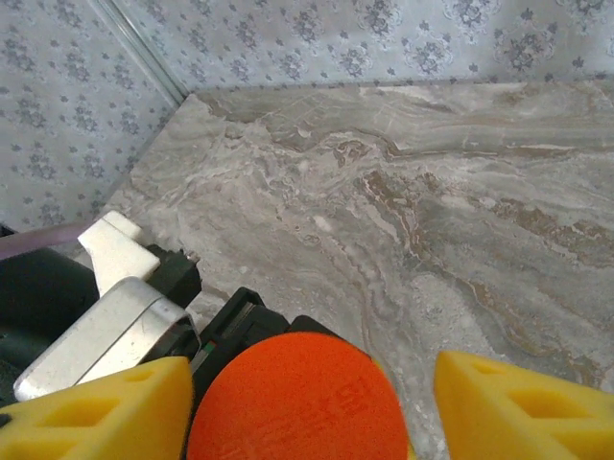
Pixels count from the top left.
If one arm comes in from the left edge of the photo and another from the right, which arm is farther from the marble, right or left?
left
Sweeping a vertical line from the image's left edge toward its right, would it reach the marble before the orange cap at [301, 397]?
no
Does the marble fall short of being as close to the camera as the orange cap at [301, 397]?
yes
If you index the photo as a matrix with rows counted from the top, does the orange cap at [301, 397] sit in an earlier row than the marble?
no
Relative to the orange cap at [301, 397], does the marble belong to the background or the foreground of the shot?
the background
